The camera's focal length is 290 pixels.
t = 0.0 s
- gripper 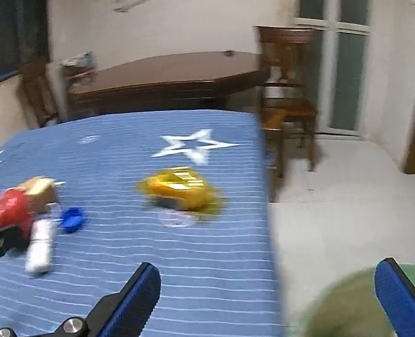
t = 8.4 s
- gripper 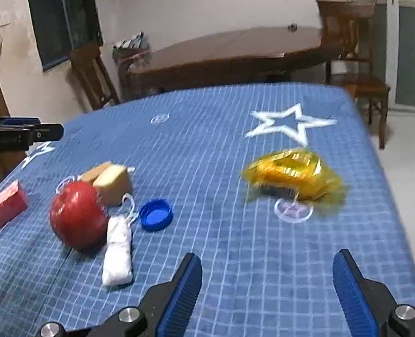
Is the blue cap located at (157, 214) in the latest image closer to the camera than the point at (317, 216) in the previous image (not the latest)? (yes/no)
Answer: yes
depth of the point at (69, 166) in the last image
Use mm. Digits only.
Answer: 530
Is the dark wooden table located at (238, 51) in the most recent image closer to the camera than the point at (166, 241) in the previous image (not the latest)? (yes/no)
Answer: no
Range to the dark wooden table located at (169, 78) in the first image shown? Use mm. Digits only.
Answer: 1176
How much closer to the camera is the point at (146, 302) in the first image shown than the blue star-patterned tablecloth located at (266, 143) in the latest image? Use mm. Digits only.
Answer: 326
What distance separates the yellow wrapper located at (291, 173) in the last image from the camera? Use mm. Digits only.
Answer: 297
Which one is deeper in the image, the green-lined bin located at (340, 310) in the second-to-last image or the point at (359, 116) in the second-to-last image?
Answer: point at (359, 116) in the second-to-last image
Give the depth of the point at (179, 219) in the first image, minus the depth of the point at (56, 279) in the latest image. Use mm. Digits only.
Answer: 71
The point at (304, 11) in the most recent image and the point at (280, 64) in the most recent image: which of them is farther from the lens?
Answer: point at (304, 11) in the most recent image
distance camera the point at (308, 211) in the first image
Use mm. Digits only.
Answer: 1453
